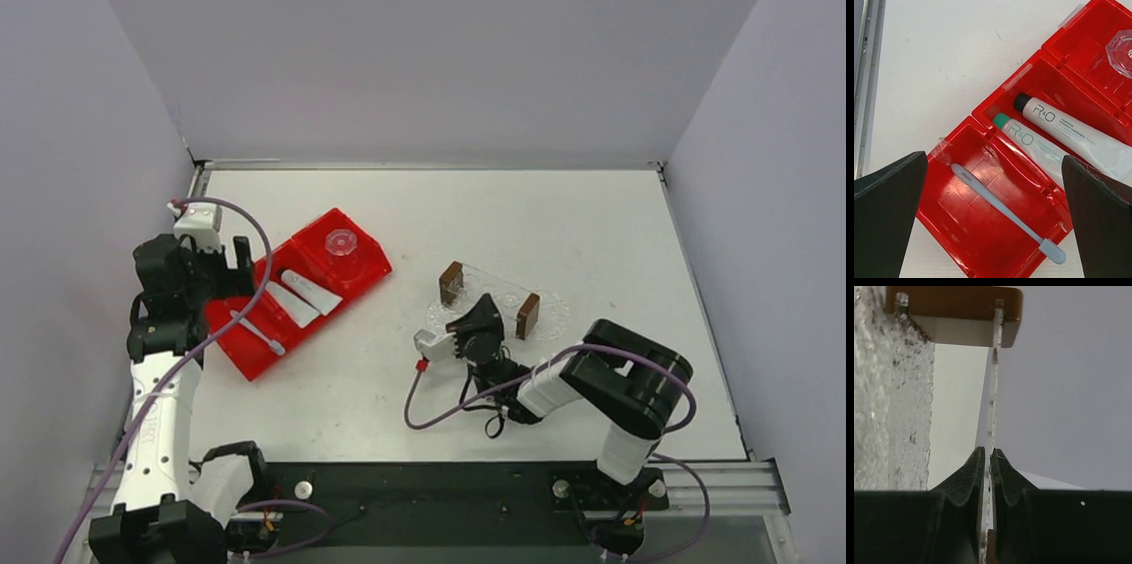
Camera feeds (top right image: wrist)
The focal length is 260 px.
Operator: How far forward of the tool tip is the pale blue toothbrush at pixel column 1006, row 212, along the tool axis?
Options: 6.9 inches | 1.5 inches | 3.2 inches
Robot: 1.5 inches
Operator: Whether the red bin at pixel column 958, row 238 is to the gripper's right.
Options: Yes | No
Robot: No
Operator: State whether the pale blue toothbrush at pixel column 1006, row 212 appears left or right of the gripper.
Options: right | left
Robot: right
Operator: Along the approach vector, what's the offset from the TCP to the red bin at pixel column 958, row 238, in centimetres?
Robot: 0.9 centimetres
